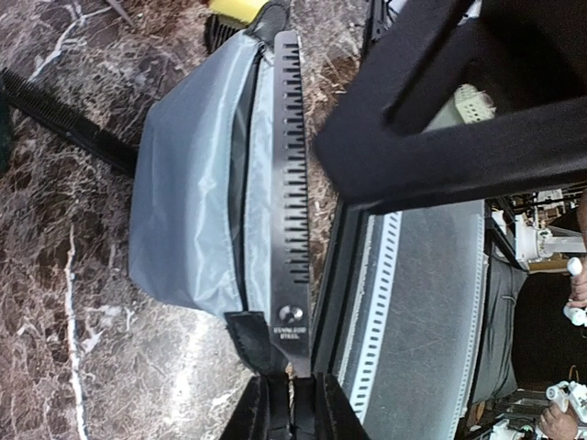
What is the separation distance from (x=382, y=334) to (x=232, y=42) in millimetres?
369

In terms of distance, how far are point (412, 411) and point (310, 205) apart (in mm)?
370

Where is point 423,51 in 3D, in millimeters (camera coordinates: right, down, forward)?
(24, -30, 47)

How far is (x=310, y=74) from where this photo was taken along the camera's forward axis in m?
0.363

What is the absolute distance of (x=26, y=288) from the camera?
167 millimetres

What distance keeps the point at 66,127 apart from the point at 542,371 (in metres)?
1.181

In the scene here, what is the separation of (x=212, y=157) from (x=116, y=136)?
0.368ft

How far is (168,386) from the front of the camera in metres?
0.220

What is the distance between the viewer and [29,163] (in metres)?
0.177

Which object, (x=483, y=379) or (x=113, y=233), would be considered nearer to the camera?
(x=113, y=233)

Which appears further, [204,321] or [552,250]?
[552,250]

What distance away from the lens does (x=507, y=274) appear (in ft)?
2.643

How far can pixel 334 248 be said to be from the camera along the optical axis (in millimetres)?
348

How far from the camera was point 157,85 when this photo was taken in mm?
246

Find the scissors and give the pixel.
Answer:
(289,183)

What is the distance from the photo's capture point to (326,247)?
1.121 feet

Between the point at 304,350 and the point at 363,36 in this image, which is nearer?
the point at 304,350

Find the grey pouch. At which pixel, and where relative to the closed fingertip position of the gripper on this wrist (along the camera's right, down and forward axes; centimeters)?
(189,202), offset (-5.3, -6.4, 6.7)

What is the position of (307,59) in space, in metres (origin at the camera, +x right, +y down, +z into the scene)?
(0.028, -0.206, 0.364)
